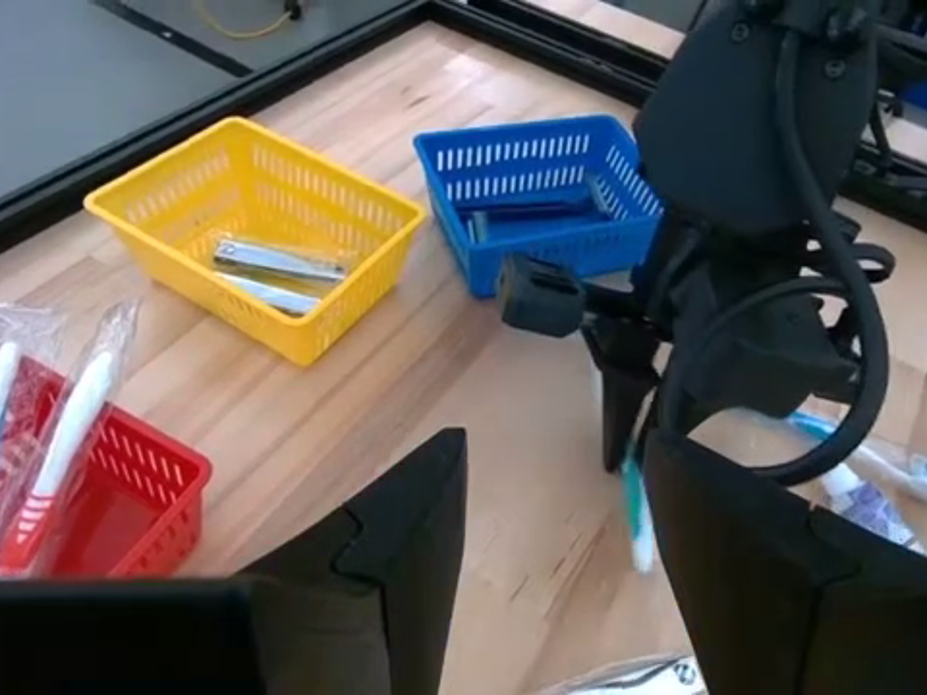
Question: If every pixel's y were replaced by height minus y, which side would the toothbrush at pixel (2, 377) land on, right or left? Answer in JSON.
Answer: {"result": "left"}

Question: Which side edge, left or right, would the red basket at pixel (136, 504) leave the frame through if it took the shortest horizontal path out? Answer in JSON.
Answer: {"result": "left"}

